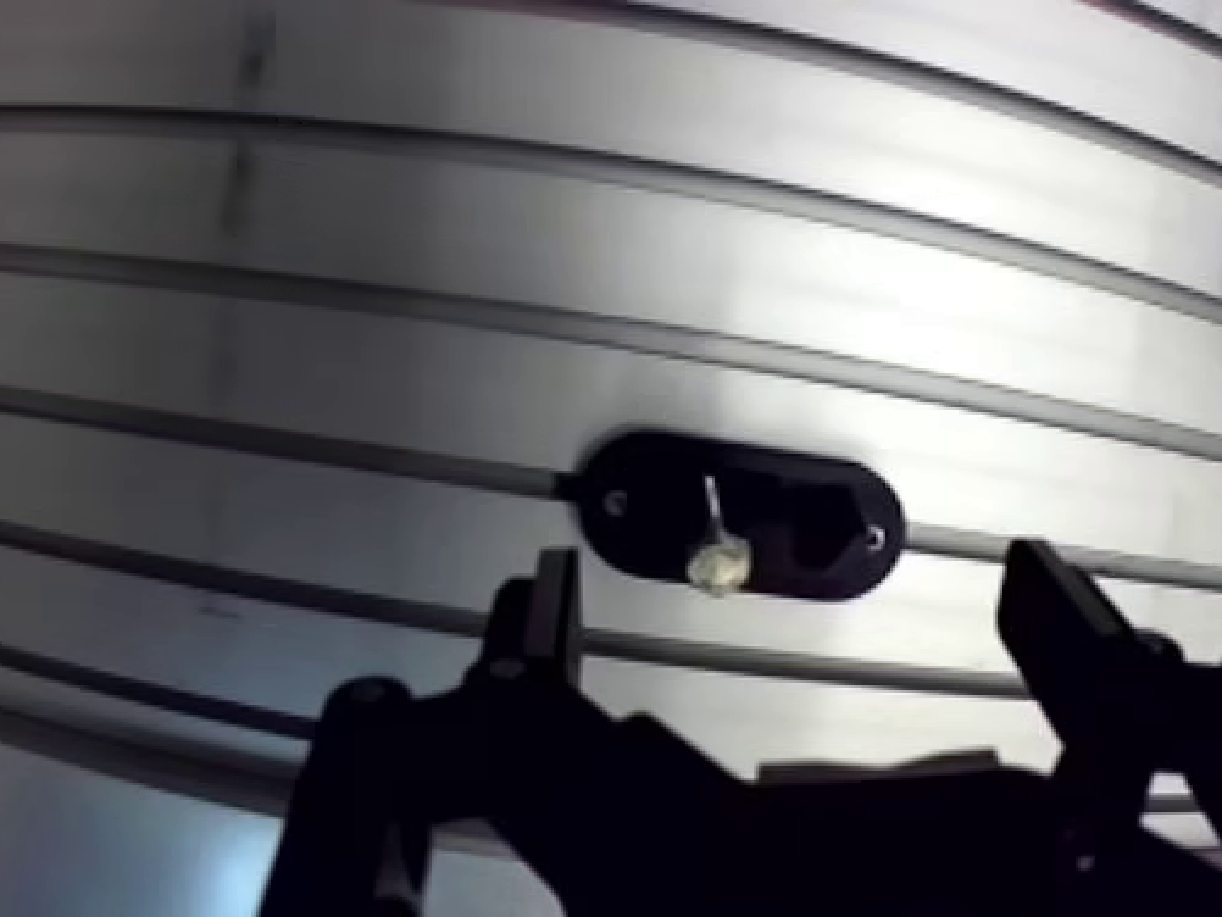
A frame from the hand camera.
the black holder at pixel (x=640, y=501) distance from lens = 282 mm
length estimate for the black holder at pixel (x=640, y=501) = 114 mm
the black holder at pixel (x=640, y=501) to the bolt at pixel (x=713, y=549) dist = 41 mm
the bolt at pixel (x=713, y=549) depth estimate = 247 mm
